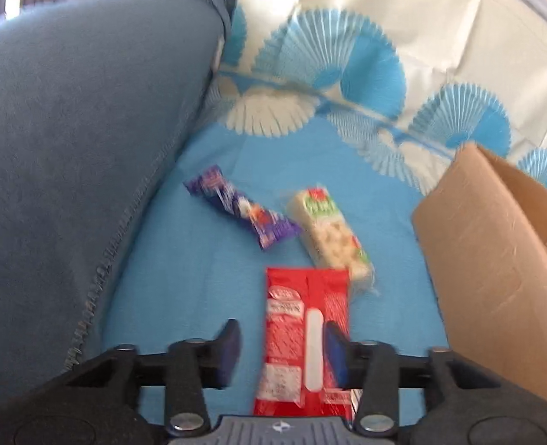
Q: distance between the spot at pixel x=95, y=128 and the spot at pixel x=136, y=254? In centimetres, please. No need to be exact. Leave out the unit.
13
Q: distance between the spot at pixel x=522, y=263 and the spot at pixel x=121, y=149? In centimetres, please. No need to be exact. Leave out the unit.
30
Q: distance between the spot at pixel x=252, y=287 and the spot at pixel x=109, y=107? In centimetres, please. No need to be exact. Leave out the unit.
17
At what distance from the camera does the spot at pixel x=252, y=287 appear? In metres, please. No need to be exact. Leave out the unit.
0.25
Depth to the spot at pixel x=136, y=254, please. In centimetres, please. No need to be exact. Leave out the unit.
24
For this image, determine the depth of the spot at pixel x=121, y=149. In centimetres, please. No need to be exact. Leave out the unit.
18
